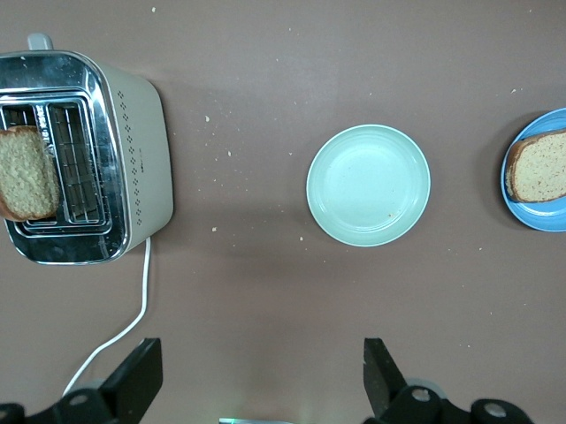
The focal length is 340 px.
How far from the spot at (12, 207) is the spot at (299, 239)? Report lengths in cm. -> 39.4 centimetres
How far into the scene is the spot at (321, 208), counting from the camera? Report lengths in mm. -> 566 millimetres
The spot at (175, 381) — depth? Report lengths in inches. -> 26.2 inches
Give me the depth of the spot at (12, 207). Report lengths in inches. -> 14.4 inches
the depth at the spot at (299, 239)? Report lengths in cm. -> 59.3 centimetres
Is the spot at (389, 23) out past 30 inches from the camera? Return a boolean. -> false
